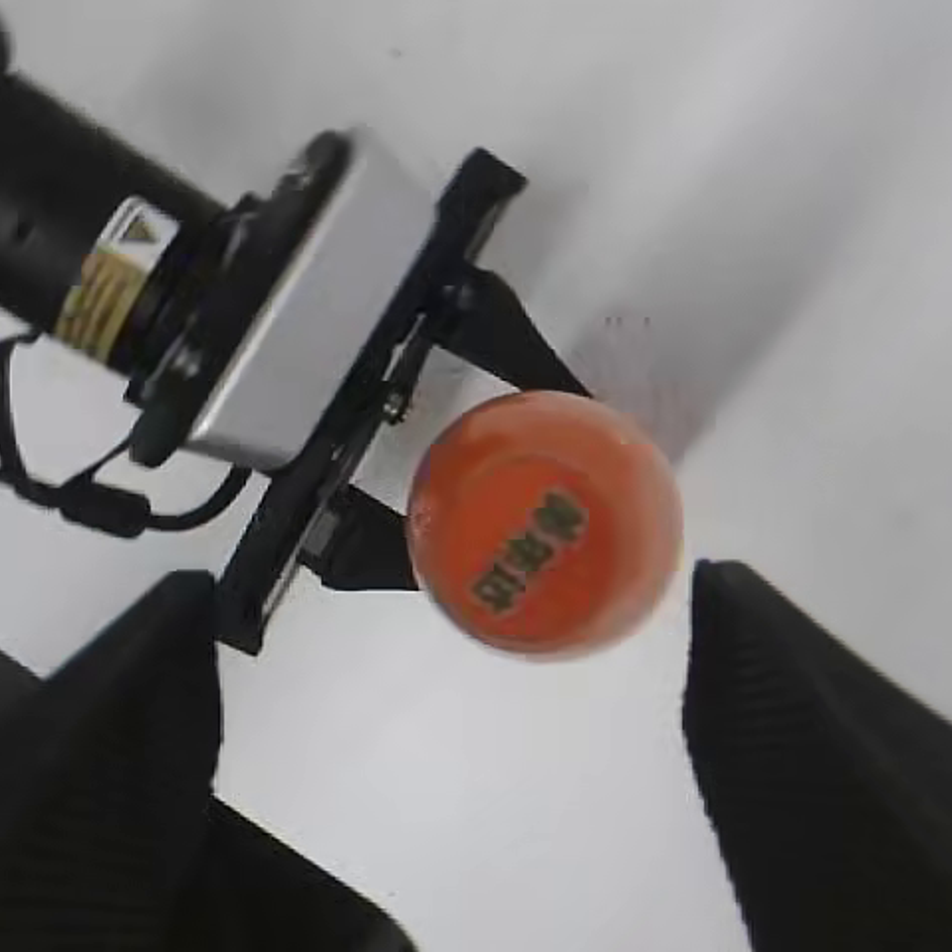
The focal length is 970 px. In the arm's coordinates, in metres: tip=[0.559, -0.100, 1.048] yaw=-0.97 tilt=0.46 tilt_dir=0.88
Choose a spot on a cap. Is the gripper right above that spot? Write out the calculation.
Cap: pixel (546, 520)
Spot straight below the gripper: (484, 601)
Error right in the image ≈ 0.010 m
Error up in the image ≈ 0.013 m
Image right, in the arm's axes = (cos(yaw), sin(yaw)) = (cos(-0.97), sin(-0.97)) = (0.565, -0.825)
Image up, in the arm's axes = (-sin(yaw), cos(yaw)) = (0.825, 0.565)
Move = error right × image right + error up × image up = 0.010 × (0.565, -0.825) + 0.013 × (0.825, 0.565) = (0.016, -0.001) m
Goal = tip + move = (0.559, -0.100) + (0.016, -0.001) = (0.575, -0.101) m
Distance to move = √(0.016² + (-0.001)²) = 0.016 m
Lined up (within 0.02 m)? 0.016 < 0.02, so yes
